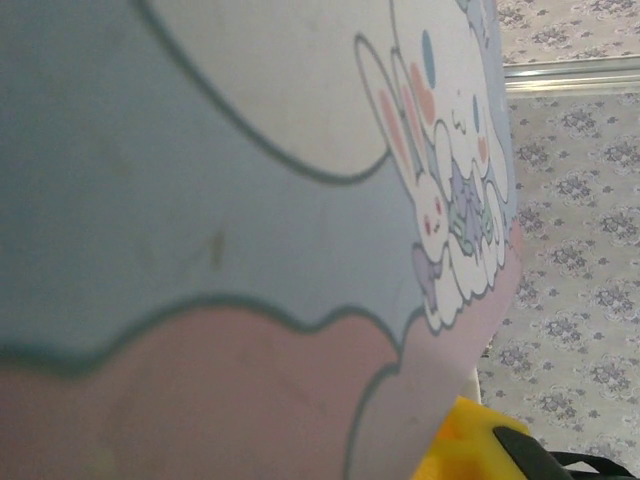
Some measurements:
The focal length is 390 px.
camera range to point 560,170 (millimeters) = 648
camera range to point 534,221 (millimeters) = 650
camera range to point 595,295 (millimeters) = 602
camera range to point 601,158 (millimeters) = 628
